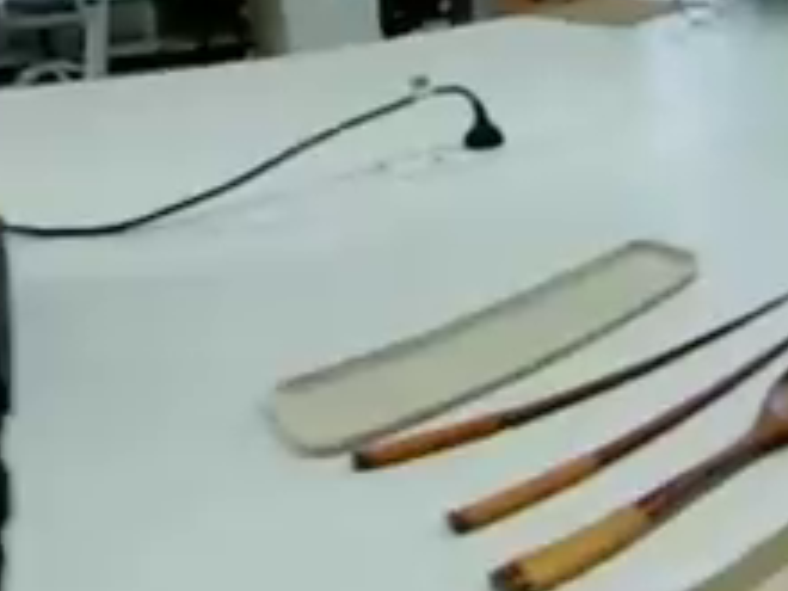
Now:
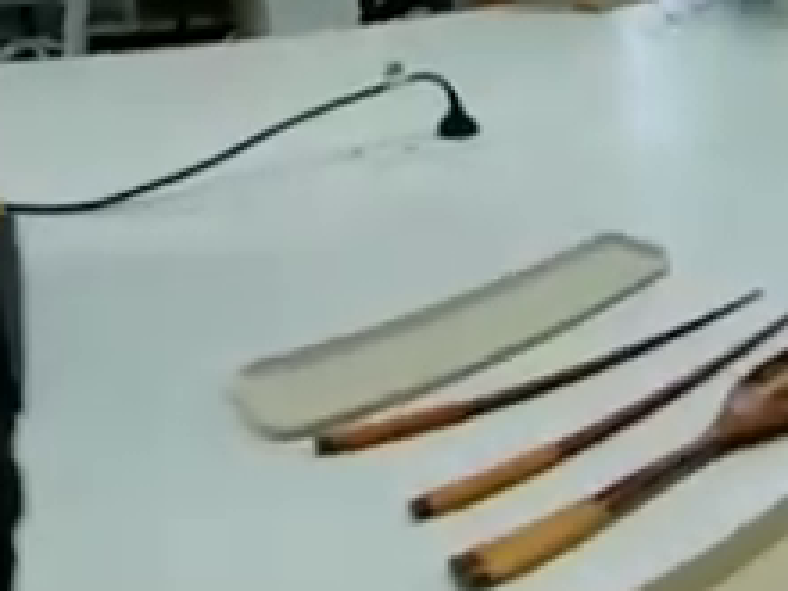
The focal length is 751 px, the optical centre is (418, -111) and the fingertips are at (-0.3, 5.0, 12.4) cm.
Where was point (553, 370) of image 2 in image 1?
[587, 379]
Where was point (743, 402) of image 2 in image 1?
[781, 403]
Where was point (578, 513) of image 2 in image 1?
[618, 521]
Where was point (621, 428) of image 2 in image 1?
[658, 434]
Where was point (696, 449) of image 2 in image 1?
[735, 453]
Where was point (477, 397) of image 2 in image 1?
[512, 409]
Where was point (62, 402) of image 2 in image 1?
[93, 423]
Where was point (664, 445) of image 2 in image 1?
[702, 450]
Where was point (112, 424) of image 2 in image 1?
[145, 443]
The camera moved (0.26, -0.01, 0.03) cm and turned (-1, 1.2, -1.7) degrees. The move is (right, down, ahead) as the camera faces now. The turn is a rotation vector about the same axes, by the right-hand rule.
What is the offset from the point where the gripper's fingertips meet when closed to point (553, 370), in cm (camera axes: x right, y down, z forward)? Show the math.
Match in image 1: (587, 379)
Lens distortion: too large to triangulate
Depth by eye ≈ 28.3 cm
Right of the camera ≈ 6.0 cm
Down from the camera ≈ 21.6 cm
From the fingertips = (right, down, depth) - fingertips = (6.0, 21.6, 28.3) - (-0.3, 5.0, 12.4) = (6.3, 16.6, 15.9) cm
Between the fingers? no
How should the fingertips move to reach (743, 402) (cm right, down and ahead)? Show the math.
Match in image 1: (781, 403)
Lens distortion: too large to triangulate
Depth by eye ≈ 22.1 cm
Right of the camera ≈ 12.6 cm
Down from the camera ≈ 20.0 cm
From the fingertips = (right, down, depth) - fingertips = (12.6, 20.0, 22.1) - (-0.3, 5.0, 12.4) = (12.9, 15.0, 9.7) cm
Between the fingers? no
